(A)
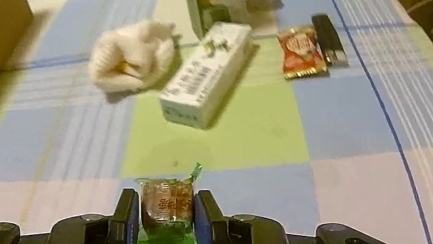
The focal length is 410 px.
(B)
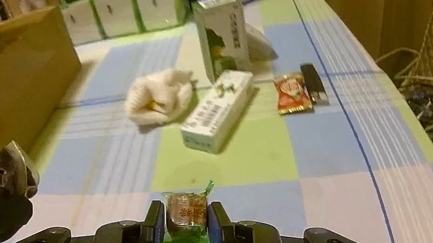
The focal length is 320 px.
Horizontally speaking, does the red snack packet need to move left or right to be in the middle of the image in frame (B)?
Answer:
left
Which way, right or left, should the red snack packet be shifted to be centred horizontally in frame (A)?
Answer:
left
